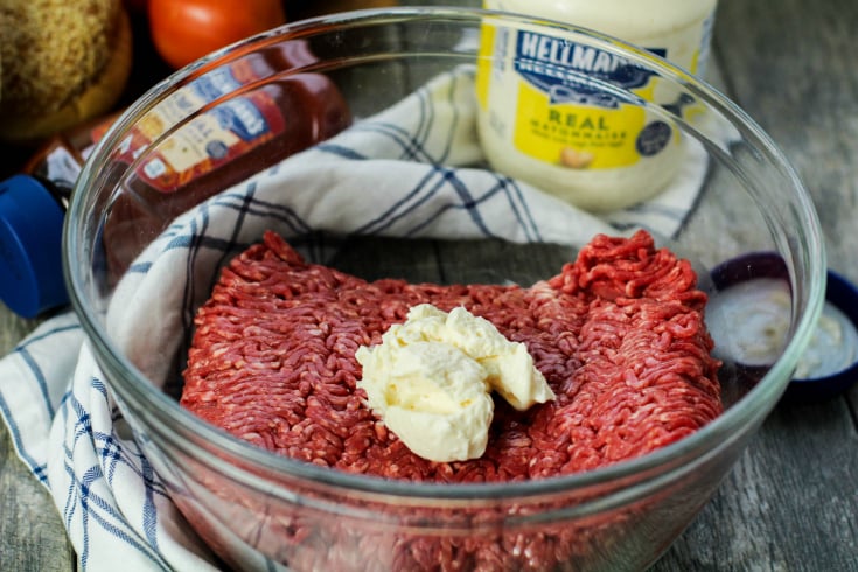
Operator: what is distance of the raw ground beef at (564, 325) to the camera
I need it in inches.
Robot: approx. 24.8 in
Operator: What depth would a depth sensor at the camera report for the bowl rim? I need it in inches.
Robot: approx. 19.7 in
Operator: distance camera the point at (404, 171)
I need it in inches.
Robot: approx. 28.3 in
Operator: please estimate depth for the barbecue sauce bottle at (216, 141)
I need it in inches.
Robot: approx. 27.4 in
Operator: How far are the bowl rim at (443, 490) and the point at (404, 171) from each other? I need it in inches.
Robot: approx. 9.5 in
